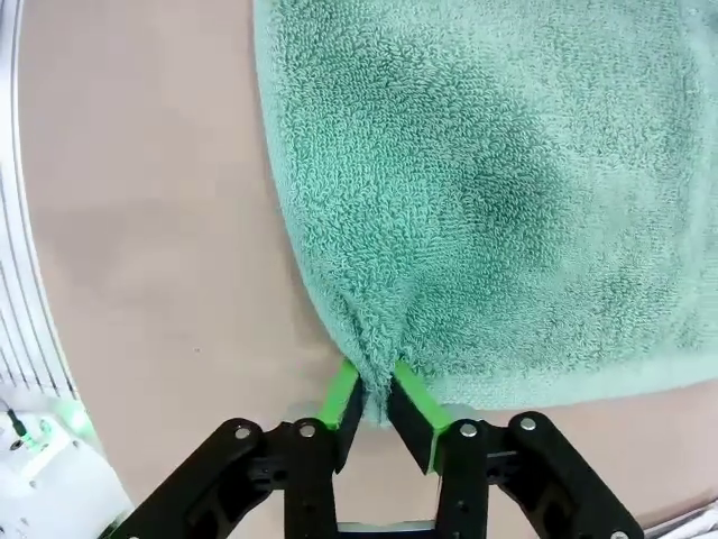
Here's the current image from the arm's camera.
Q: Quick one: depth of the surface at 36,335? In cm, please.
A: It's roughly 33.0 cm from the lens.
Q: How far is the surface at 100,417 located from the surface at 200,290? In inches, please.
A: Around 4.3 in, point to point.
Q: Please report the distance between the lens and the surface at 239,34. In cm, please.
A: I'd estimate 11.7 cm.
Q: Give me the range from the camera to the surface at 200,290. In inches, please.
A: Estimated at 5.9 in.
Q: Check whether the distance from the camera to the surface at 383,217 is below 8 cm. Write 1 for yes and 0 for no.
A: 0
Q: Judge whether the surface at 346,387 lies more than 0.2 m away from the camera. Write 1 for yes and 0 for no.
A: 0
